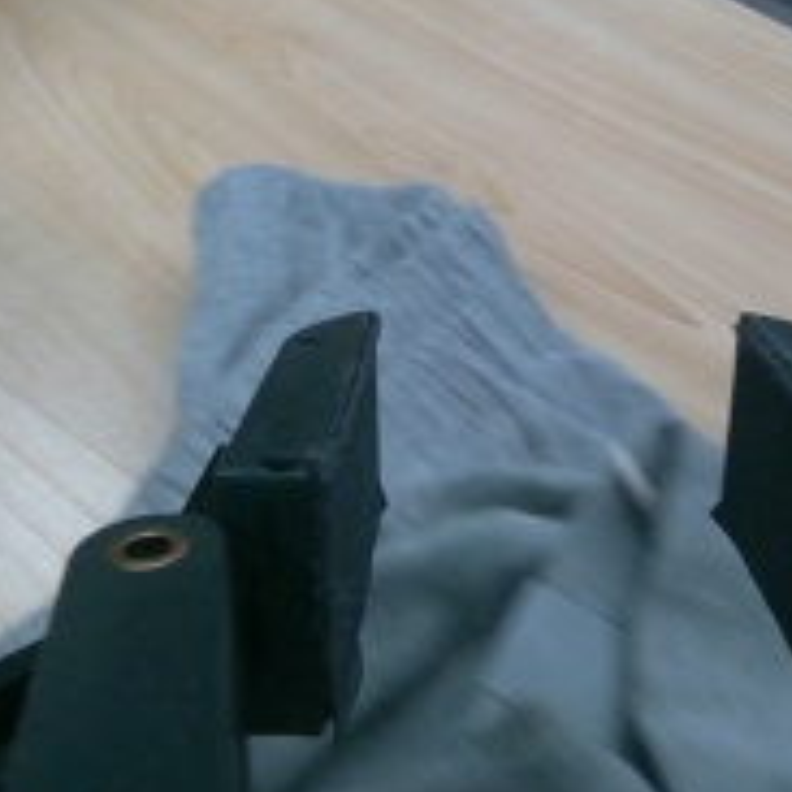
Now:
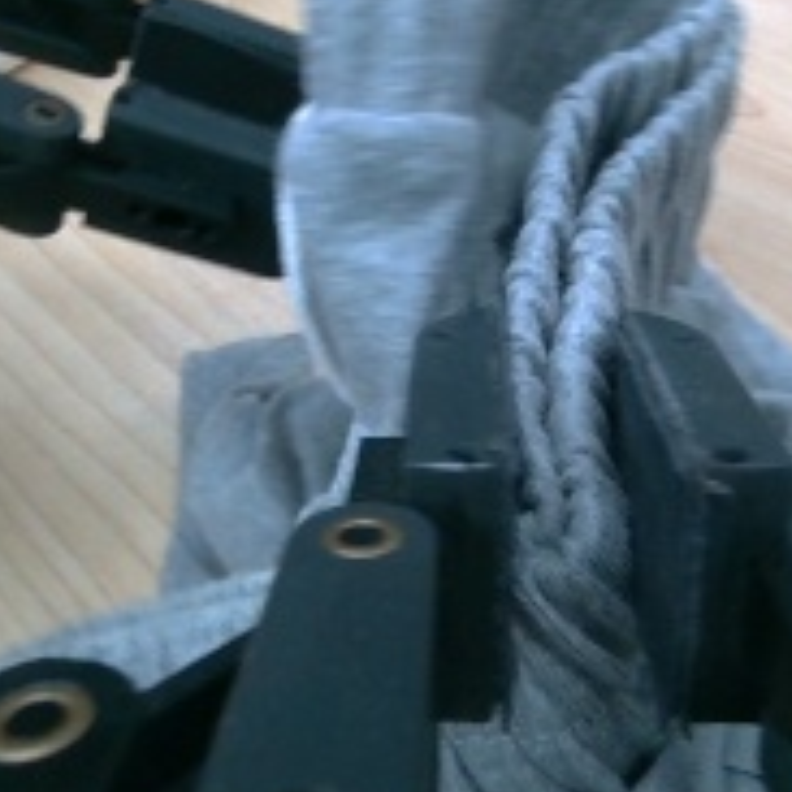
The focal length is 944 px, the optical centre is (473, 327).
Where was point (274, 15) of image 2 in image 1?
[62, 53]
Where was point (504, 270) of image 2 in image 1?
moved
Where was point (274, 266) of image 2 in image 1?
moved
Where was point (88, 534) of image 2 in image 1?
out of view
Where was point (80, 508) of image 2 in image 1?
out of view
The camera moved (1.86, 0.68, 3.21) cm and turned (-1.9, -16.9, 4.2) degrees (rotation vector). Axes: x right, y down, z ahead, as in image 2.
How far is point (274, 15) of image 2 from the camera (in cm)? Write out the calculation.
In image 1: (62, 53)
Lens distortion: small
With the camera's turn undone = (62, 53) rotated by (1.9, 16.9, -4.2) degrees = (343, 61)
Shift in x = 343 - 274 = 69 px
Pixels from centre = 343 - 473 = -130 px
Depth = (focal length · move right - pixels from centre · move ahead) / shift = (944 · 1.86 - (-130) · 3.21) / 69 = (1755.84 - (-417.3)) / 69 = 2173.14 / 69 = 31.5 cm
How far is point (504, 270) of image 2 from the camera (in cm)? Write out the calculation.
In image 1: it moved, so can't triangulate
Depth ≈ 12.1 cm
